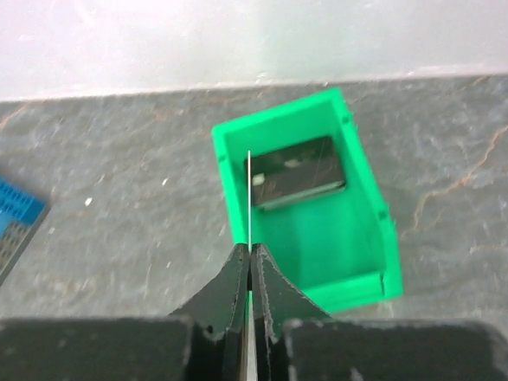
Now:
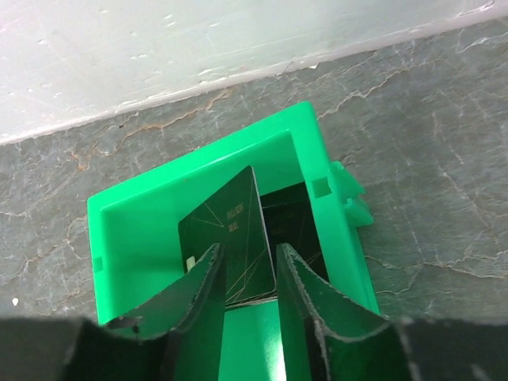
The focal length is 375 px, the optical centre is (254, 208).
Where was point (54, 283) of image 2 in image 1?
[127, 189]
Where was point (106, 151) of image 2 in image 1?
[181, 111]
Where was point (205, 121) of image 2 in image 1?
[256, 102]
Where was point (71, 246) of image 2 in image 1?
[144, 167]
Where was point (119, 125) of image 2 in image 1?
[192, 97]
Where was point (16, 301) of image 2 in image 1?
[89, 200]
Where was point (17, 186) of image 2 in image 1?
[97, 126]
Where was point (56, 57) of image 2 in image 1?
[183, 44]
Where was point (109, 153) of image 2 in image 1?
[183, 112]
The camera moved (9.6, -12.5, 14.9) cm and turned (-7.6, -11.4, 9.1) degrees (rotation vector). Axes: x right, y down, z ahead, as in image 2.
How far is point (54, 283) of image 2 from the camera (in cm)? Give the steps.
Match in image 1: (127, 189)
Lens distortion: small
Without the rotation = (127, 189) rotated by (7.6, 11.4, -9.1) degrees = (199, 155)
Disparity in x = 199 - 54 = 145 px
Pixels from centre = 199 - 254 = -55 px
Depth = (focal length · move right - pixels from centre · move ahead) / disparity = (375 · 9.6 - (-55) · 14.9) / 145 = (3600 - (-819.5)) / 145 = 4419.5 / 145 = 30.5 cm
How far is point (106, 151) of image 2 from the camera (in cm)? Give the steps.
Match in image 1: (181, 111)
Lens distortion: small
Without the rotation = (181, 111) rotated by (7.6, 11.4, -9.1) degrees = (236, 66)
Disparity in x = 236 - 106 = 130 px
Pixels from centre = 236 - 254 = -18 px
Depth = (focal length · move right - pixels from centre · move ahead) / disparity = (375 · 9.6 - (-18) · 14.9) / 130 = (3600 - (-268.2)) / 130 = 3868.2 / 130 = 29.8 cm
